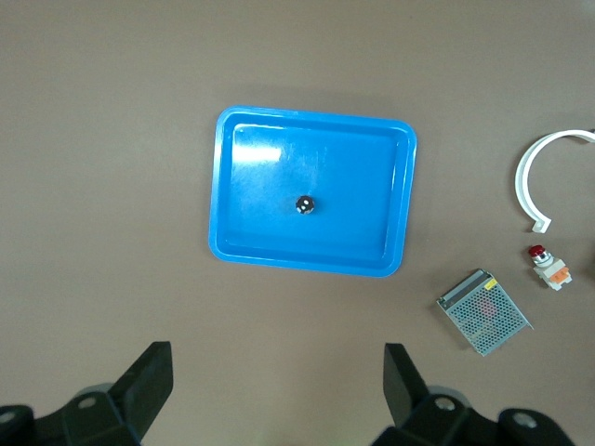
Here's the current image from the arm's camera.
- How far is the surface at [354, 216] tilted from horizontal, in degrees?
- ~1 deg.
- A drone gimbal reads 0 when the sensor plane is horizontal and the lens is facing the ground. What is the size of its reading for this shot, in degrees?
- ~7 deg.
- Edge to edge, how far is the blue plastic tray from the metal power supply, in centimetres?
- ~9.9 centimetres.
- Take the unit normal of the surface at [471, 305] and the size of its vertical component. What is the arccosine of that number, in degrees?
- ~4 deg.
